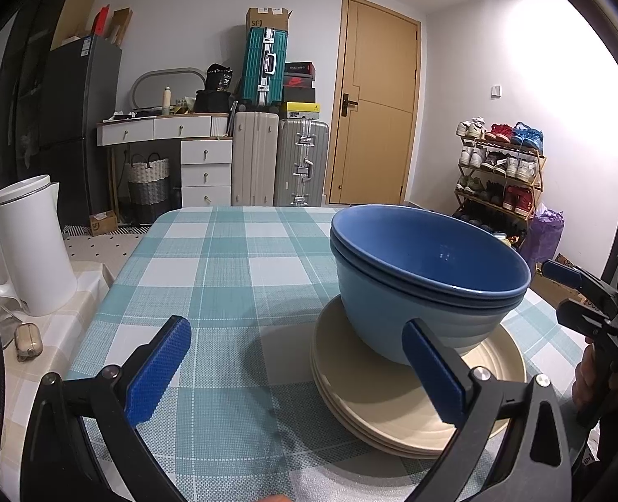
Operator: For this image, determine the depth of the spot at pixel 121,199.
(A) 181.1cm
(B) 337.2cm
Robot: A
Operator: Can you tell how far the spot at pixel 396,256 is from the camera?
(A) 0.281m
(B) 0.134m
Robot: A
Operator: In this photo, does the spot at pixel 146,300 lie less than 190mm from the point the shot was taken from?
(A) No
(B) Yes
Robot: A
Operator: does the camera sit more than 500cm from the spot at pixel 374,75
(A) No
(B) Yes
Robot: A
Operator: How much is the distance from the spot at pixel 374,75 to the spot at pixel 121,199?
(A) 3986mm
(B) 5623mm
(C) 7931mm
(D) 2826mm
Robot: D
